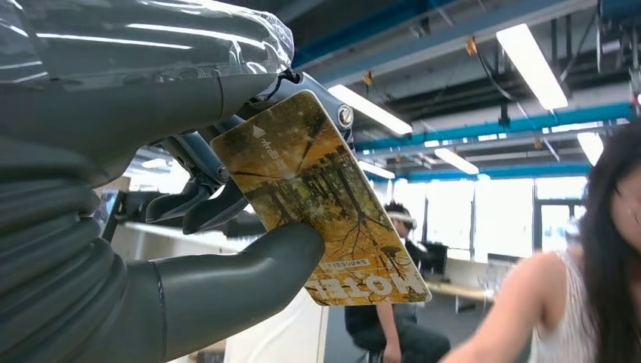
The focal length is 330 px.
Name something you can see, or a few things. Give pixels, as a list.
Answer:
- yellow-brown room key card [317, 197]
- seated person [605, 227]

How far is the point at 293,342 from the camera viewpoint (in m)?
0.57
